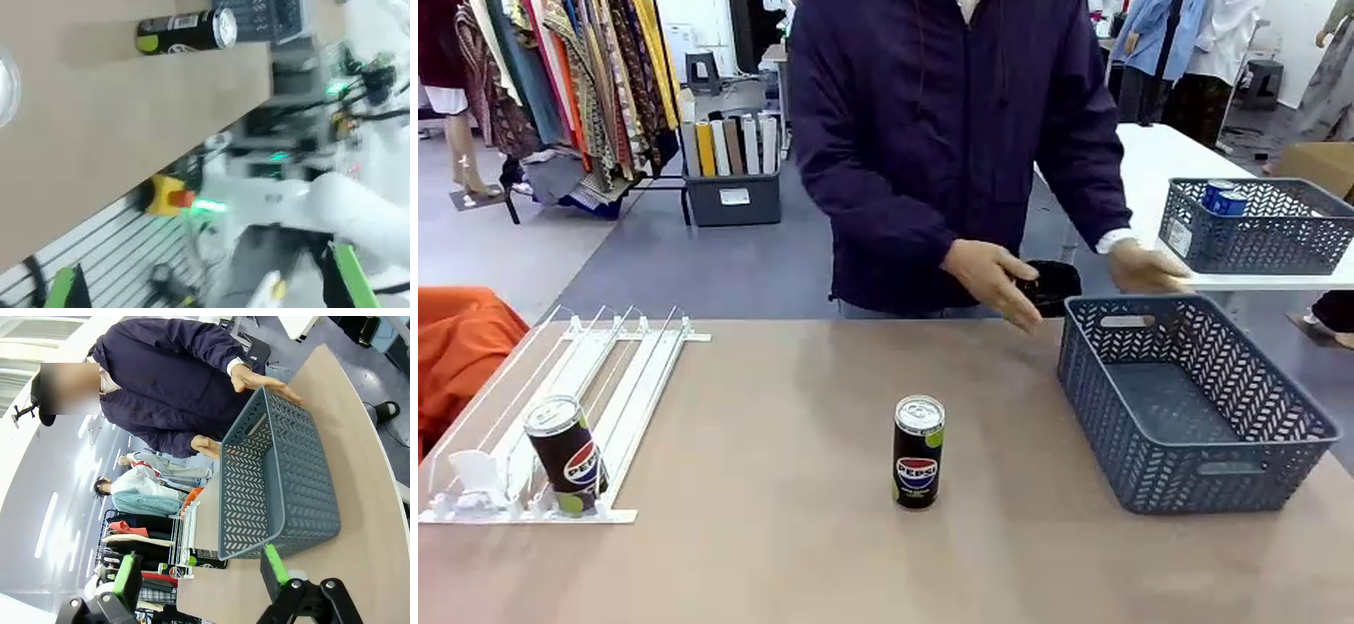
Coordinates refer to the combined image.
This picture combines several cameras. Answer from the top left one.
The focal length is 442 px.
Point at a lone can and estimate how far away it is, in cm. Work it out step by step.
Position in the image: (187, 31)
Edges: (136, 37), (236, 27)
Size in pixels = √((236 − 136)² + (37 − 27)²) = 100 px
Actual size ≈ 14.8 cm
Depth = focal length × actual size ÷ size in pixels = 442 × 14.8 ÷ 100 = 65.4 cm
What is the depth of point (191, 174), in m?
1.044
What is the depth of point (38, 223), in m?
0.472
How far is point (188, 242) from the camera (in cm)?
104.6
